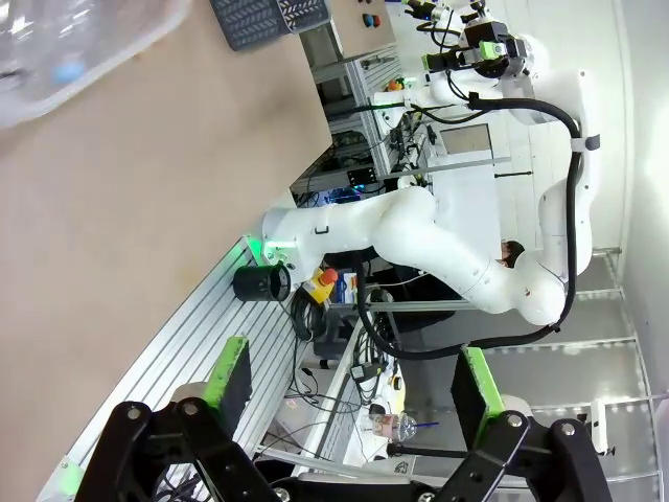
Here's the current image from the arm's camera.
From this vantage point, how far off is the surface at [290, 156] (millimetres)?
784mm
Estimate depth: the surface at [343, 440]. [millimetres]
982mm
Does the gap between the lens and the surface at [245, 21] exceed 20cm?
yes
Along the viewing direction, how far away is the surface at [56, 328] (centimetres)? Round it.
33cm
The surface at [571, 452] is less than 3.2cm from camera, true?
no
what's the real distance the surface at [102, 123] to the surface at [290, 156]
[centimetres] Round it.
44cm
